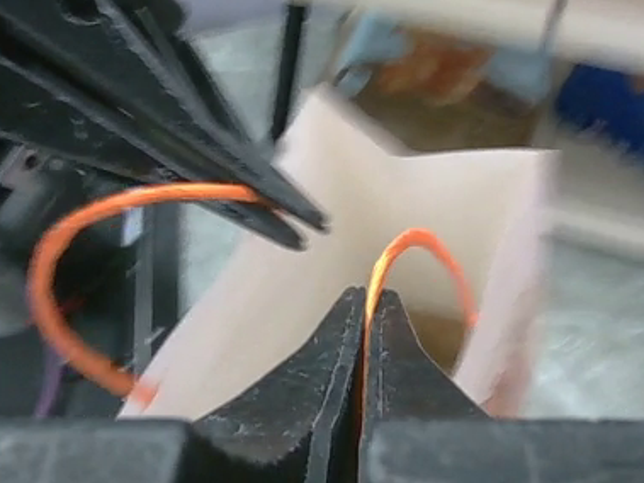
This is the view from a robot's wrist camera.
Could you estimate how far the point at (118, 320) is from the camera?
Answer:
59.0 cm
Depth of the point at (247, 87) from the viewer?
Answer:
68.8 cm
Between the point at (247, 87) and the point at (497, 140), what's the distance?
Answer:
27.6 cm
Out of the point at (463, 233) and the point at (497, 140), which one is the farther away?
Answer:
the point at (497, 140)
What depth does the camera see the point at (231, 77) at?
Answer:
69.8 cm
